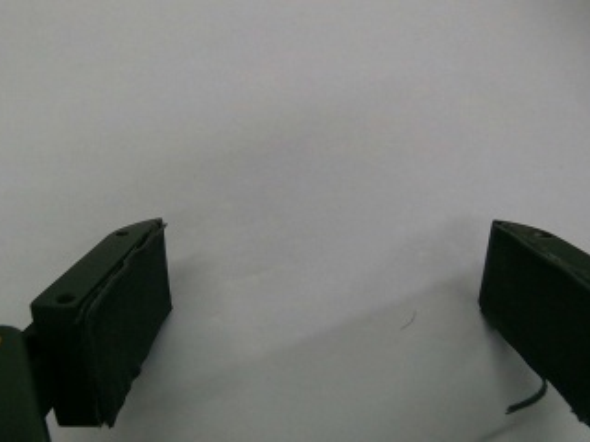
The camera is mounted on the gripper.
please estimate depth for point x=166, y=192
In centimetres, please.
11.7
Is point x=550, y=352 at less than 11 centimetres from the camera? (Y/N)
Y
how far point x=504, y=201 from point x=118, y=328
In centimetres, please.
10.6
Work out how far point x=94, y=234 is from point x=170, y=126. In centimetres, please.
4.4
